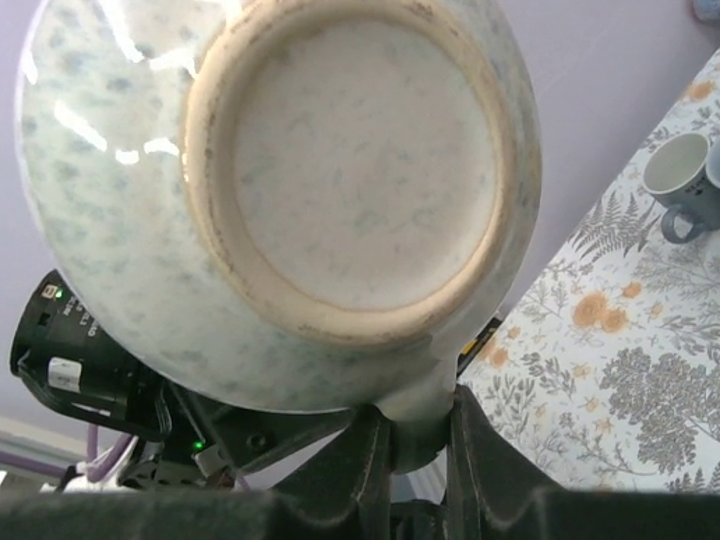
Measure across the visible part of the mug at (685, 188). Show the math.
Physical size ≈ 9.4 cm
Opposite edges: (667, 143), (704, 232)
Size in pixels = √((704 − 667)² + (232 − 143)²) = 96 px
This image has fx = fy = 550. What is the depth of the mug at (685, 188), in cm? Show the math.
Depth = focal length × physical size / size in pixels = 550 × 9.4 / 96 = 53.9 cm
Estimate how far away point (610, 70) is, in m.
0.694
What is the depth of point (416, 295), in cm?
8.9
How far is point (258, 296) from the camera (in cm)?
7.8
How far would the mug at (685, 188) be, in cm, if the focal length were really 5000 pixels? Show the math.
Depth = focal length × physical size / size in pixels = 5000 × 9.4 / 96 = 489.6 cm
